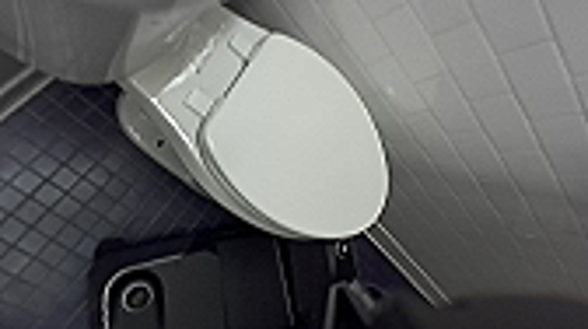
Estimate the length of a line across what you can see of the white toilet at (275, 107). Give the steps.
Actual span ≈ 34.9 cm
Edges: (217, 198), (310, 53)
Apparent span = √((310 − 217)² + (198 − 53)²) = 172 px
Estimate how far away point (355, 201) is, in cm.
70.0
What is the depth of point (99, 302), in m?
0.58
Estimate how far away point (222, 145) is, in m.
0.53
